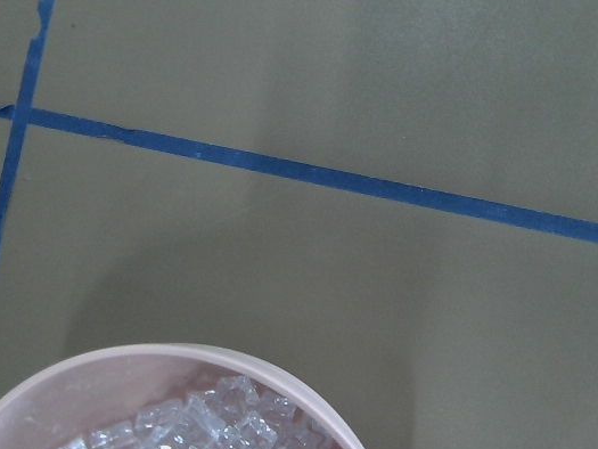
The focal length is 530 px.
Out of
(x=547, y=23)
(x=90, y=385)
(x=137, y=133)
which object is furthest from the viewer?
(x=137, y=133)

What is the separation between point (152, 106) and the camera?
12.22 inches

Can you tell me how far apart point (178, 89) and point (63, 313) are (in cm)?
14.8

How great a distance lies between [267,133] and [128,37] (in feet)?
0.335

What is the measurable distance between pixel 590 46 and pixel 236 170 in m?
0.203

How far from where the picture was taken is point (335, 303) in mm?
291

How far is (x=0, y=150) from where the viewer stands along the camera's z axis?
32.7 cm

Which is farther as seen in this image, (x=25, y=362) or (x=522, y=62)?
(x=25, y=362)

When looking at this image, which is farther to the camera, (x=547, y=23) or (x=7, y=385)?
(x=7, y=385)

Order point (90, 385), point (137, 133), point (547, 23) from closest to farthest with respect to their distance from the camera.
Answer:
point (90, 385), point (547, 23), point (137, 133)

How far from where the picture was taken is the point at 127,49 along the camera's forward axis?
314 mm

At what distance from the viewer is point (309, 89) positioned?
0.967 ft

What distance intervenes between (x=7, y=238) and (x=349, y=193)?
0.680 feet

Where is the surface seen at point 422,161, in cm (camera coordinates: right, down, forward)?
(6.7, -3.5, 28.4)

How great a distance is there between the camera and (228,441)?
0.261m

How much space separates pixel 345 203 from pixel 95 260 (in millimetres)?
151

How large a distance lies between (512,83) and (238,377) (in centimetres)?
21.3

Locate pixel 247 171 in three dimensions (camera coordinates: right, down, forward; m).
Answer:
(-0.029, -0.030, 0.300)

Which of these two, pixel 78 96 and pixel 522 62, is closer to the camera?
pixel 522 62

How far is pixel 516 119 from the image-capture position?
0.905ft

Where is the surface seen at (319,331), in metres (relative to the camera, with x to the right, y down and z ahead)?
(0.011, 0.059, 0.292)

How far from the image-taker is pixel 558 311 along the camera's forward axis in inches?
10.69

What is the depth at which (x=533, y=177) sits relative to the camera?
274 mm
